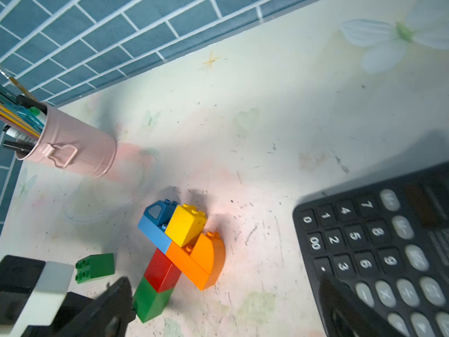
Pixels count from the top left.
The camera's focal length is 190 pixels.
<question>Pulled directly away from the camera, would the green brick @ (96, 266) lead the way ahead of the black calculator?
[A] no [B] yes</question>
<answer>B</answer>
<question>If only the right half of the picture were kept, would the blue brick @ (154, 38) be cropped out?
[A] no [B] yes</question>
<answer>B</answer>
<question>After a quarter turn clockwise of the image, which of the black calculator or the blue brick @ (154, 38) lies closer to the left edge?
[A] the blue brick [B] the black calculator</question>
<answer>B</answer>
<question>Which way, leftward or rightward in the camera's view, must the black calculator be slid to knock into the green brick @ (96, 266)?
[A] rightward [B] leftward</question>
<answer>B</answer>
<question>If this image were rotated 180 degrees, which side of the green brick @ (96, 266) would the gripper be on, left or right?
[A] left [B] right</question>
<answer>A</answer>
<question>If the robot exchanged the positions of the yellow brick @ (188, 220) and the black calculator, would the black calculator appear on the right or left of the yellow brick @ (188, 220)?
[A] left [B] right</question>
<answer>A</answer>
